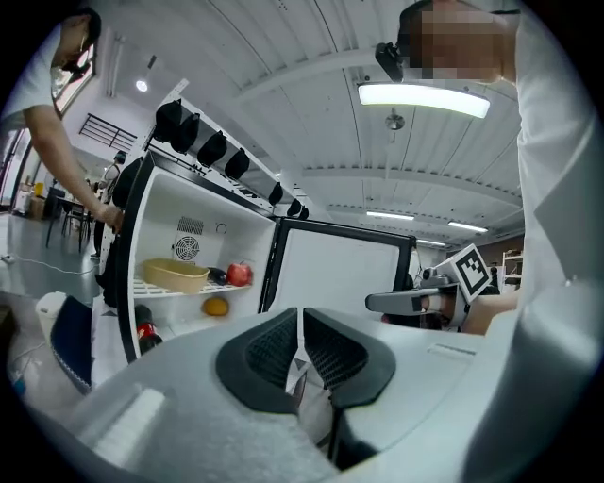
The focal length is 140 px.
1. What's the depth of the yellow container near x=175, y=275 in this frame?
approx. 255mm
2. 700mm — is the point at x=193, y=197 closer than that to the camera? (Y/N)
Y
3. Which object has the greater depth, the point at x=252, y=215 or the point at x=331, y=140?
the point at x=331, y=140
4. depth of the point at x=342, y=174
approx. 2842mm
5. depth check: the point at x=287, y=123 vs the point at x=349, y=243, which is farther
the point at x=287, y=123
